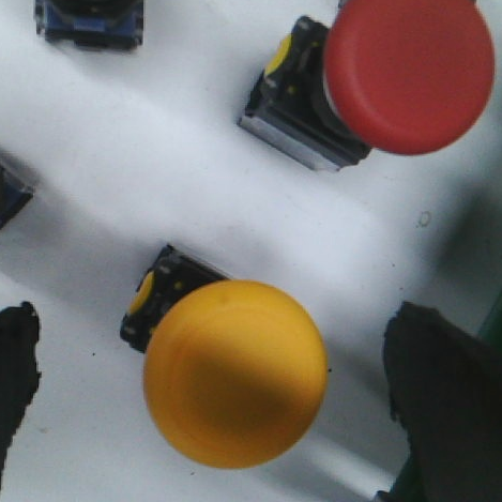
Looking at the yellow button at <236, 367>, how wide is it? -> 38 mm
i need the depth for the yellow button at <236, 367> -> 106 mm
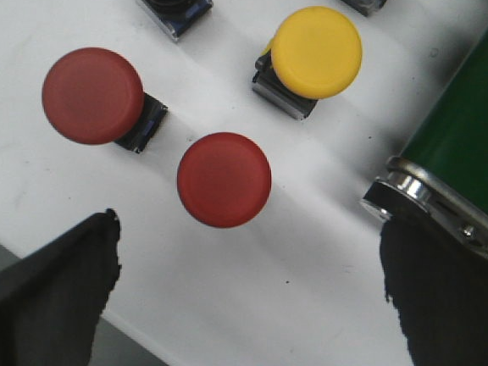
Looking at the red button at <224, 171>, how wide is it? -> 37 mm
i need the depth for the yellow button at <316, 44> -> 172 mm
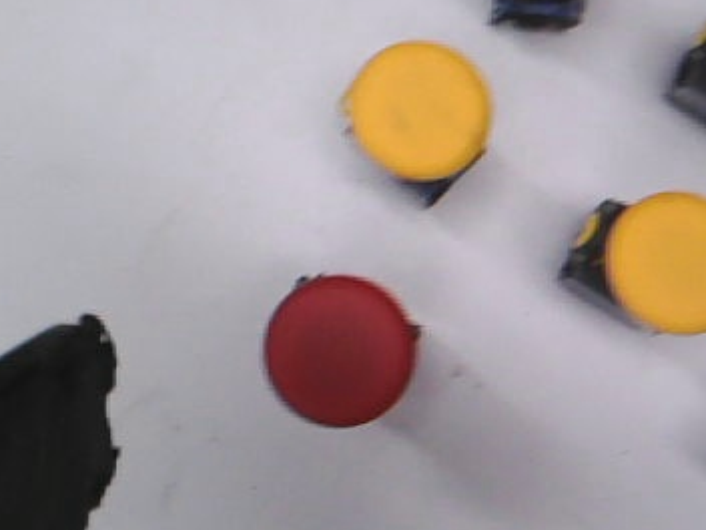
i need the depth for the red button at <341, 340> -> 248 mm
